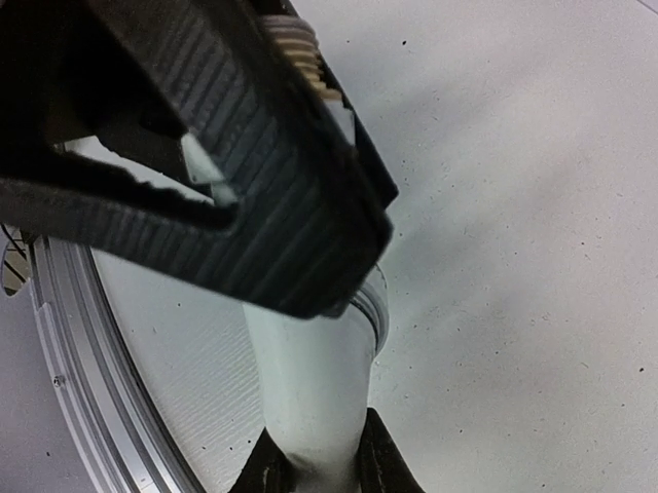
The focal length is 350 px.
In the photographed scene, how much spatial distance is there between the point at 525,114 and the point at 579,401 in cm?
21.6

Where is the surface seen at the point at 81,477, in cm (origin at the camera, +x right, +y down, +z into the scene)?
(-20.9, 20.1, 21.4)

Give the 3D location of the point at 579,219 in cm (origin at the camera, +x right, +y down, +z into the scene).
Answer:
(18.1, -2.0, 20.3)

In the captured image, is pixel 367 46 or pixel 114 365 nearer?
pixel 114 365

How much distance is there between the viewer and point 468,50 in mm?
274

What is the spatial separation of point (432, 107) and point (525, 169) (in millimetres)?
90

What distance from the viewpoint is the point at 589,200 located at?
205 millimetres

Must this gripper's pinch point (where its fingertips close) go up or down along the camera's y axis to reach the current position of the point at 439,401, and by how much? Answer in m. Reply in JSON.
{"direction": "down", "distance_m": 0.041}

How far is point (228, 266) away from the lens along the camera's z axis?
0.042 m

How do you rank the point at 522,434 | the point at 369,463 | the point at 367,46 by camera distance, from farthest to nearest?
1. the point at 367,46
2. the point at 522,434
3. the point at 369,463

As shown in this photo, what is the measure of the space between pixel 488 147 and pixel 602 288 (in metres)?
0.131

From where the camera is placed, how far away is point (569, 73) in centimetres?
24.2

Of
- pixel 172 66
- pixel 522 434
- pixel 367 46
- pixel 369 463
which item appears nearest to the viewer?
pixel 172 66

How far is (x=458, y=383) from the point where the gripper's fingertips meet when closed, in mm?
131

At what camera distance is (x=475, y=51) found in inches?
10.72

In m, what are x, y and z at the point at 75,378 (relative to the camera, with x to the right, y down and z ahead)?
(-0.219, 0.117, 0.248)

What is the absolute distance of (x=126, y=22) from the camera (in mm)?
30

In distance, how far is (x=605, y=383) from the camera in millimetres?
165

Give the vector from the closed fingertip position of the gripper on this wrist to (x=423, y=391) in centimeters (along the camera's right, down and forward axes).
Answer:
(5.9, 3.6, 10.3)

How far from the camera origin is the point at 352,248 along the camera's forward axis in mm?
40

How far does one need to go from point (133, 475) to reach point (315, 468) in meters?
0.237

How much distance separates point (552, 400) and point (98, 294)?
14.44 inches

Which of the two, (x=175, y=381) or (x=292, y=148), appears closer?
(x=292, y=148)

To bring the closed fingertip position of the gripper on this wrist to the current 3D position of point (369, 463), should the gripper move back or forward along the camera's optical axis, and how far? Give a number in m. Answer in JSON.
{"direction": "back", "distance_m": 0.025}

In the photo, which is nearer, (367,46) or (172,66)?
(172,66)

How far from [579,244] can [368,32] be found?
27.4 centimetres

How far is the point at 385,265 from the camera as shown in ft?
0.750
